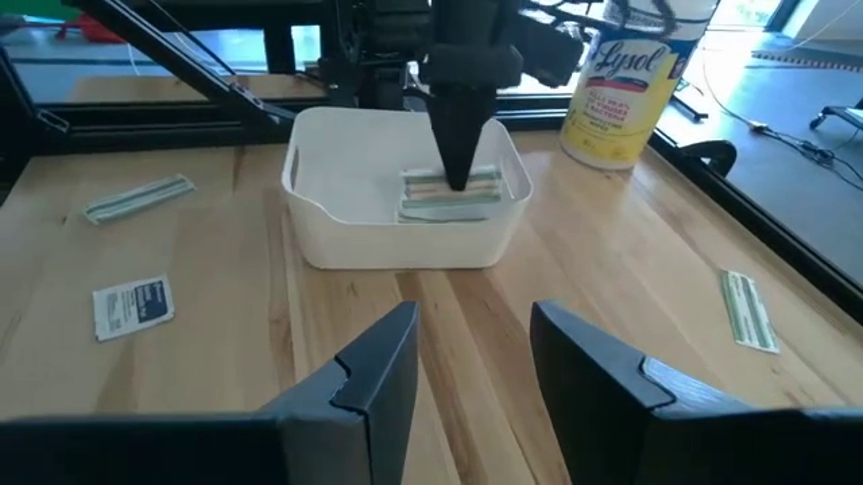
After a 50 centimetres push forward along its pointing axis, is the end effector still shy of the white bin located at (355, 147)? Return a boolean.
false
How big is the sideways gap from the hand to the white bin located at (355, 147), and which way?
left by 100 millimetres
